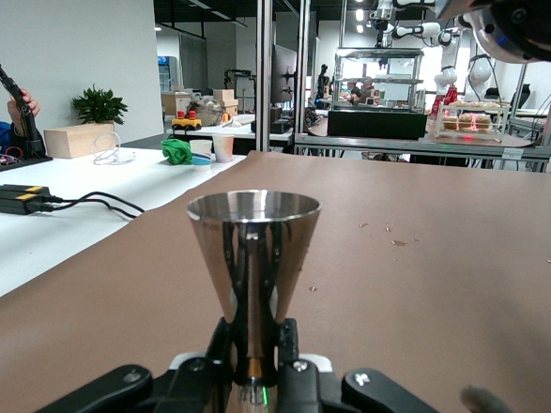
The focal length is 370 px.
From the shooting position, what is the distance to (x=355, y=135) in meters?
1.85

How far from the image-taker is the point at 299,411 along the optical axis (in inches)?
3.49

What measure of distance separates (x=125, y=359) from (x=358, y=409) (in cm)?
28.3

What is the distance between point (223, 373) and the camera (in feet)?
0.42

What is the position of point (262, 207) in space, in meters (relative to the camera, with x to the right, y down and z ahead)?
(-0.005, 0.001, 0.147)

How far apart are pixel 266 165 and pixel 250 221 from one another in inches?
40.41

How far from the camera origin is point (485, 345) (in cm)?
35.0

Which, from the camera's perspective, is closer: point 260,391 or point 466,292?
point 260,391

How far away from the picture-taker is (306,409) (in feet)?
0.29

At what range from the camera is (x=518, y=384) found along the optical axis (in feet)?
0.99

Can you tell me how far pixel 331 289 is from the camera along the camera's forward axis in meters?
0.44

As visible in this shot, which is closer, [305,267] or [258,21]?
[305,267]

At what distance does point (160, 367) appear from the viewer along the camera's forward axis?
1.034 ft

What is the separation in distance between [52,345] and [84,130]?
1108 mm

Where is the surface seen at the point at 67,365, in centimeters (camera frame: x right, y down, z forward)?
(-18.2, 13.9, 31.5)

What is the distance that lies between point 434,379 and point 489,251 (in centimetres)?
33.1

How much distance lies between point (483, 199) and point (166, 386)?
887mm

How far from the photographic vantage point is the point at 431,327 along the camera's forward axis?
1.234ft

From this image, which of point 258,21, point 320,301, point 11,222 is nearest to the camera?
point 320,301

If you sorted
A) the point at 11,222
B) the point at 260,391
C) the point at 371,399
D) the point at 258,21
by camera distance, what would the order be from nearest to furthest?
the point at 371,399, the point at 260,391, the point at 11,222, the point at 258,21

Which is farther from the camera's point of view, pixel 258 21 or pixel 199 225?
pixel 258 21

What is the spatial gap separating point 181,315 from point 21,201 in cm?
51.3

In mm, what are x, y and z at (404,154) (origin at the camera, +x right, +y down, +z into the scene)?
(626, -254, 1766)
